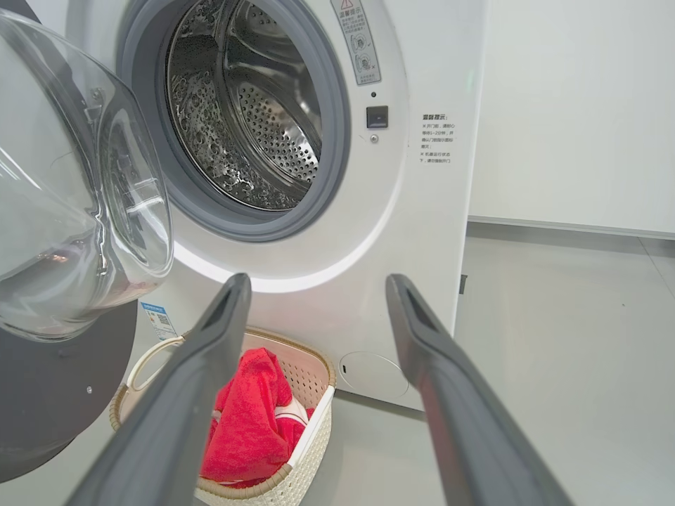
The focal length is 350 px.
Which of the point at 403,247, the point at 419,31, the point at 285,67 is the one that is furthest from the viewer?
the point at 285,67

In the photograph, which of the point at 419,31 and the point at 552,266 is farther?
the point at 552,266

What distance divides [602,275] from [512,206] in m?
0.25

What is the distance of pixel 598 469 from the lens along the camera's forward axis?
1.459 ft

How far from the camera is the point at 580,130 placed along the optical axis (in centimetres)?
79.4

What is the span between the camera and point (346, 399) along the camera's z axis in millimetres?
567

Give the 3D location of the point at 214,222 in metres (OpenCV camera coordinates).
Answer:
(-0.177, -0.044, 0.487)

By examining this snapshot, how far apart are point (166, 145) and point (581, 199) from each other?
0.89m

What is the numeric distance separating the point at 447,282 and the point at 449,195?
103 millimetres

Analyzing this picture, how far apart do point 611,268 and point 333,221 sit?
2.505ft

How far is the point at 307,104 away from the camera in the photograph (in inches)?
26.08

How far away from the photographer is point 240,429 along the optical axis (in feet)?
1.29

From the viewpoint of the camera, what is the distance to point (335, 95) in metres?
0.36

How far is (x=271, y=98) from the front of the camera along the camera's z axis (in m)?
0.67

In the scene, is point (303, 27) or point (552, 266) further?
point (552, 266)

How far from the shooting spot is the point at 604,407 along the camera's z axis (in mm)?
527

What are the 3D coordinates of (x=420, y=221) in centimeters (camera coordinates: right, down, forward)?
(8.6, -3.3, 37.7)
